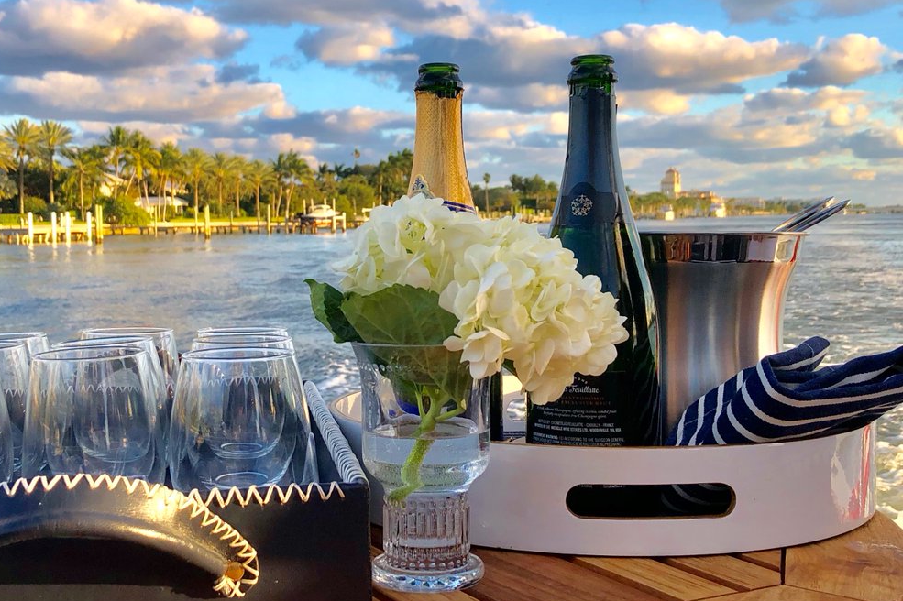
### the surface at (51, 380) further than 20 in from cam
yes

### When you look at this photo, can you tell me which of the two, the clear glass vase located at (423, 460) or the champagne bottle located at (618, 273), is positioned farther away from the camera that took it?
the champagne bottle

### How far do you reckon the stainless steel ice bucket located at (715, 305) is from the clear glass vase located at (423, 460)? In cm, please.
30.4 cm

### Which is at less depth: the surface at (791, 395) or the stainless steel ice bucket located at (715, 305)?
the surface at (791, 395)

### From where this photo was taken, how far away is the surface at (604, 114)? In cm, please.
92.5 cm

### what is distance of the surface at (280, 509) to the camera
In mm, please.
678 mm

